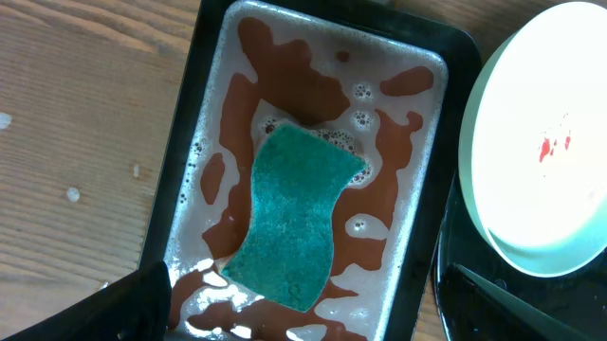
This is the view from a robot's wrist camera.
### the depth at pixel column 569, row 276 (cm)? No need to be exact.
26 cm.

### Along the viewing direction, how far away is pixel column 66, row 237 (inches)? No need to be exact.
9 in.

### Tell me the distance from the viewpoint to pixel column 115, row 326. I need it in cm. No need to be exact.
7 cm.

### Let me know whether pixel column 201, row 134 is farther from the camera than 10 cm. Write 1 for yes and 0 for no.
1

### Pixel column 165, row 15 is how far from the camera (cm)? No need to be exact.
23 cm.

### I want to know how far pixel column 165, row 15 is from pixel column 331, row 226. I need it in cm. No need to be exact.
20 cm.

